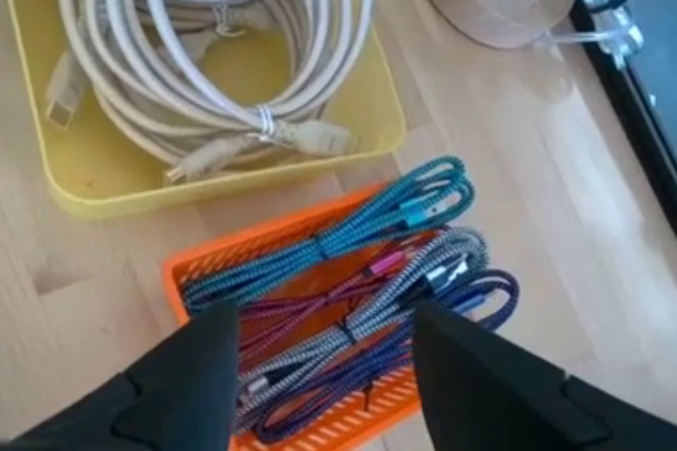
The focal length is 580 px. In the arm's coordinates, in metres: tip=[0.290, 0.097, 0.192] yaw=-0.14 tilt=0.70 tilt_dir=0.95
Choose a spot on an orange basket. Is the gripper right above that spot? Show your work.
Orange basket: at (323, 442)
Going straight down, the gripper lands at: (149, 354)
Offset right in the picture ~ 0.077 m
Offset up in the picture ~ -0.042 m
Picture right, in the arm's axes = (cos(yaw), sin(yaw)) = (cos(-0.14), sin(-0.14)) = (0.990, -0.140)
Picture up, in the arm's axes = (-sin(yaw), cos(yaw)) = (0.140, 0.990)
Move = offset right * picture right + offset up * picture up = 0.077 * (0.990, -0.140) + (-0.042) * (0.140, 0.990) = (0.070, -0.052) m
New position = tip + move = (0.290, 0.097) + (0.070, -0.052) = (0.360, 0.045) m
Length of the move = sqrt(0.070**2 + (-0.052)**2) = 0.087 m
Lined up (within 0.02 m)? 0.087 >= 0.02, so no
